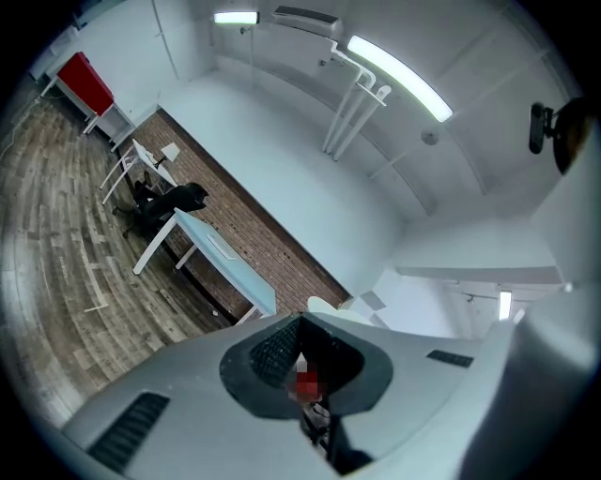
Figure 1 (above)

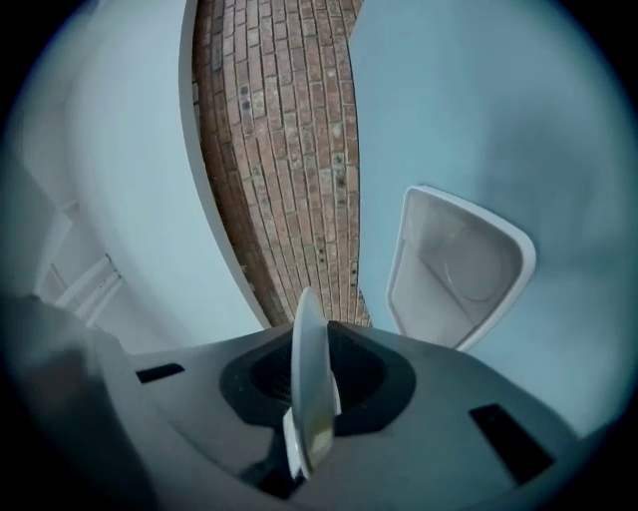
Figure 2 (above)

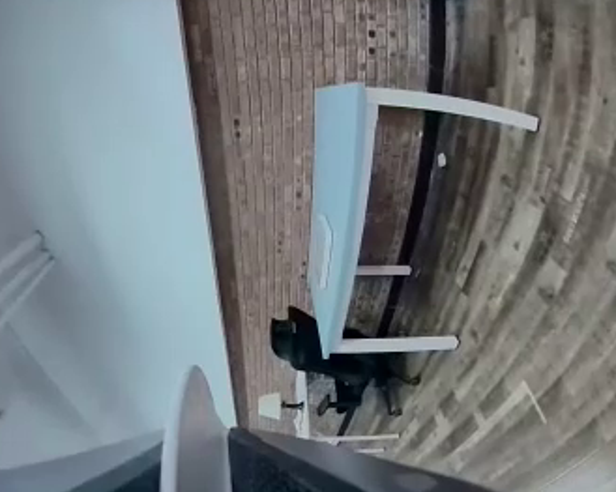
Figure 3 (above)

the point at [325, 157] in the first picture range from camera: 7 feet
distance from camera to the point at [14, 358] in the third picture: 4 feet
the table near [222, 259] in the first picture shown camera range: 4 feet
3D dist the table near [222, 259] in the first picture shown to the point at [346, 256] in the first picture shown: 5 feet
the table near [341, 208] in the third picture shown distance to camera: 4 feet
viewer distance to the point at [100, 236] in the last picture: 5 feet
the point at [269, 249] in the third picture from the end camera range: 6 feet
